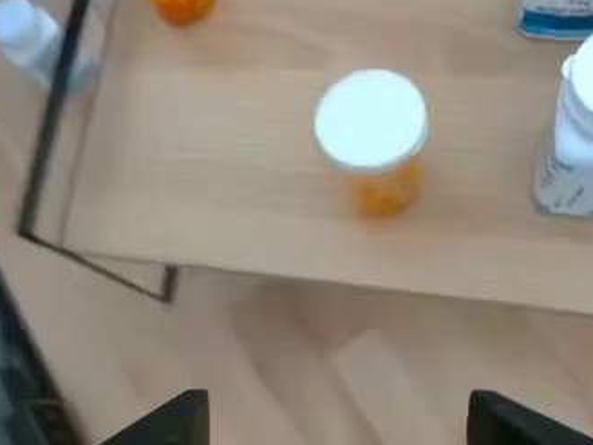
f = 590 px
How broad is the white cap at (373, 107)? I need it in mm. Format: JSON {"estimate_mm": 44}
Distance from the white-capped bottle at (24, 26) to the white cap at (373, 107)? I need it in mm. Format: JSON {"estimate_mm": 357}
How far into the scene is the white cap at (373, 107), counting from the camera? I need it in mm. Format: JSON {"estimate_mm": 236}
distance from camera to the white-capped bottle at (24, 26)? I need it in mm. Format: JSON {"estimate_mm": 458}
